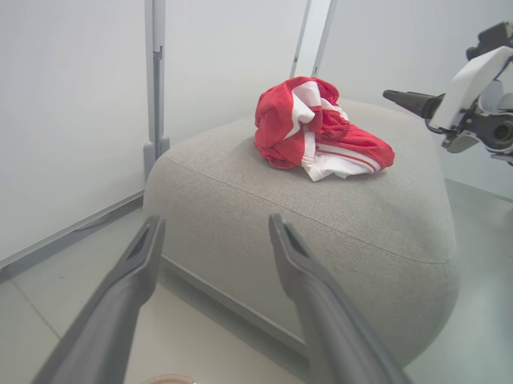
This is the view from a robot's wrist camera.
the clothing range from camera	42.9 cm
object length the clothing	19.1 cm
the clothing real width	13.0 cm
